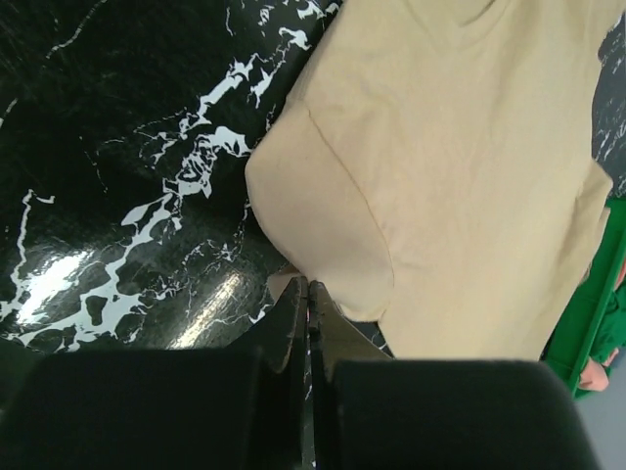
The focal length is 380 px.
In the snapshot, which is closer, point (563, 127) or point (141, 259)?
point (141, 259)

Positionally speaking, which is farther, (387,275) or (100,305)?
(387,275)

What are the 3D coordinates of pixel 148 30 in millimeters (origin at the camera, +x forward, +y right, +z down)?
(185, -81, -102)

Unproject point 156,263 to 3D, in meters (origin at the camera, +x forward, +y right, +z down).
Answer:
(0.217, -0.090, 0.014)

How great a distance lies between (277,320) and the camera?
0.098 metres

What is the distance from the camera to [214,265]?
0.788 ft

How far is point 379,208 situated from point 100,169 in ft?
0.631

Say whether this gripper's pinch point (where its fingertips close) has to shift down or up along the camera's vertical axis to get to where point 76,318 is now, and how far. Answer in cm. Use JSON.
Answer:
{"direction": "down", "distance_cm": 2.3}

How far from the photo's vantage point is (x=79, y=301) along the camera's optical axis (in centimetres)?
19.8

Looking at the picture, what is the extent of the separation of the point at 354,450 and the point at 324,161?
0.766 ft

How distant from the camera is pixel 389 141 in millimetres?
289

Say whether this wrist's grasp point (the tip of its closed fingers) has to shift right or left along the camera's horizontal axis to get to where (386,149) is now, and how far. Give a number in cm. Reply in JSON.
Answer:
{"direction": "right", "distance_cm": 5.7}

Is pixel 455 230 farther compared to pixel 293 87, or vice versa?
pixel 455 230

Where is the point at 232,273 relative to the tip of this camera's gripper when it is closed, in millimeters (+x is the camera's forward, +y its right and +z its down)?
(100, -52, 4)

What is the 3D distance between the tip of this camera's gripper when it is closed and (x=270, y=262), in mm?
120

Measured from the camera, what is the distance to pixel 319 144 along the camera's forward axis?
25.0cm

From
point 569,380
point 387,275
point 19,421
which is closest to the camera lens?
point 19,421

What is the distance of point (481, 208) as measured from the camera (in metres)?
0.402

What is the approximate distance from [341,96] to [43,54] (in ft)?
0.532

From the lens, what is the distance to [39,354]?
19.2 cm

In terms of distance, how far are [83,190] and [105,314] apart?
0.226 ft

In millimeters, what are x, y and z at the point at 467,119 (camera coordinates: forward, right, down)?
(343, 138, -107)

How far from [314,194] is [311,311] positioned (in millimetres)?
152

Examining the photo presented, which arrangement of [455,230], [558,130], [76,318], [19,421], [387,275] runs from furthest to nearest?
1. [558,130]
2. [455,230]
3. [387,275]
4. [76,318]
5. [19,421]

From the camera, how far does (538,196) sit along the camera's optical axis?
476 mm

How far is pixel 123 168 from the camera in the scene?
19.4 centimetres

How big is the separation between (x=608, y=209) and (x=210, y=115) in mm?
694
